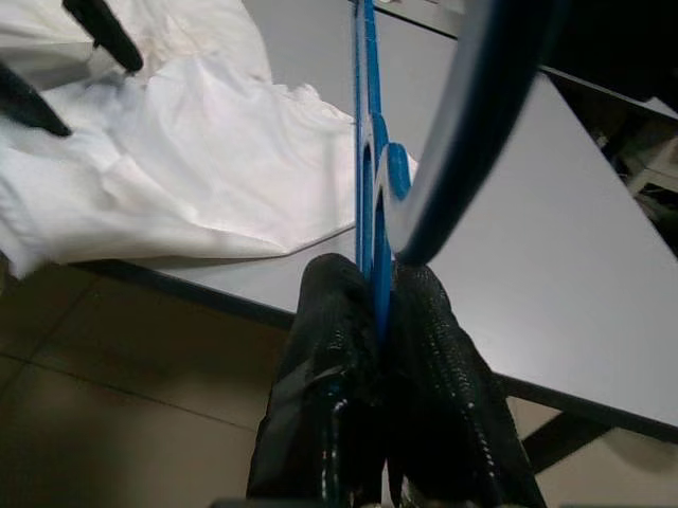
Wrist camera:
Tell me how far into the scene the surface at 287,90 sits, measured from the camera. Answer: 14.4 inches
The surface at 293,251 and the surface at 287,90: distance? Answer: 6.7 inches
Measure the surface at 652,162 to the surface at 94,111, straight line. Answer: 39.1 inches
